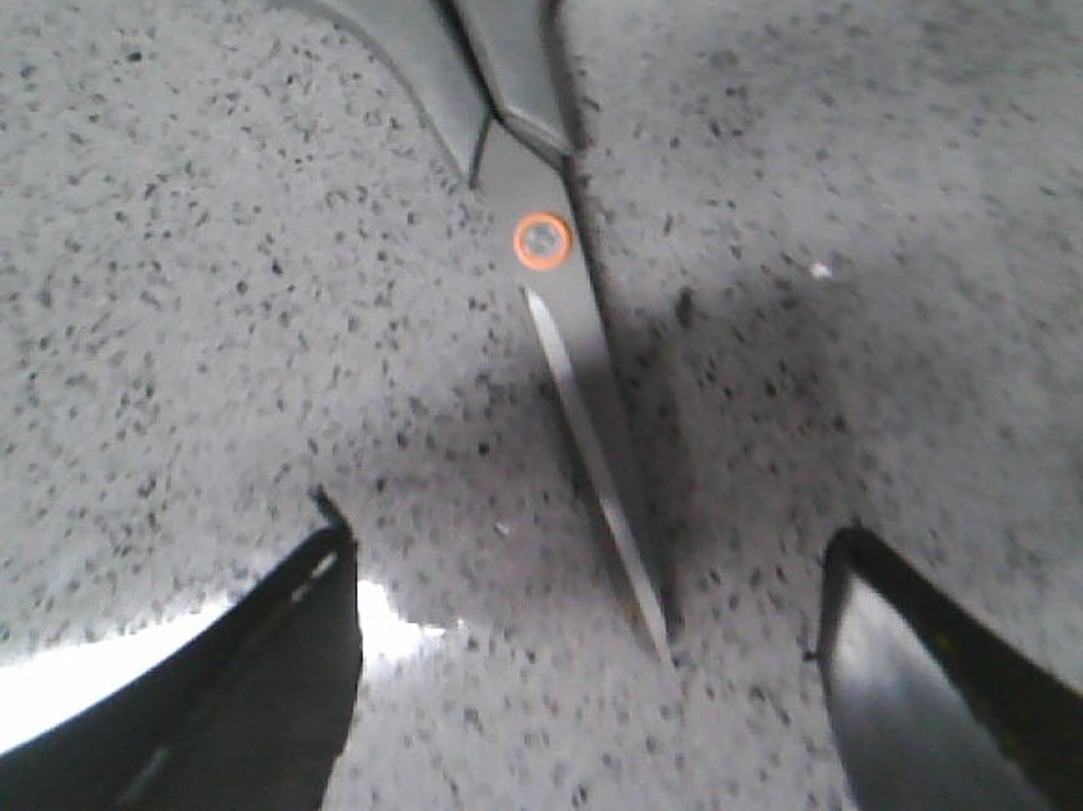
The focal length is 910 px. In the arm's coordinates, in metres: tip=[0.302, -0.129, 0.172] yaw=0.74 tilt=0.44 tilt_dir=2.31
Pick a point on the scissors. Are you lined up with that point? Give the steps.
Scissors: pixel (449, 0)
Where the gripper would land: (605, 535)
Gap right in the picture ≈ -0.027 m
Gap up in the picture ≈ 0.104 m
Picture right, in the arm's axes = (cos(yaw), sin(yaw)) = (cos(0.74), sin(0.74)) = (0.738, 0.674)
Picture up, in the arm's axes = (-sin(yaw), cos(yaw)) = (-0.674, 0.738)
Move = gap right × picture right + gap up × picture up = -0.027 × (0.738, 0.674) + 0.104 × (-0.674, 0.738) = (-0.090, 0.059) m
Target = tip + move = (0.302, -0.129) + (-0.090, 0.059) = (0.212, -0.070) m
Length of the move = √((-0.090)² + 0.059²) = 0.108 m
Lined up (within 0.02 m)? 0.108 ≥ 0.02, so no
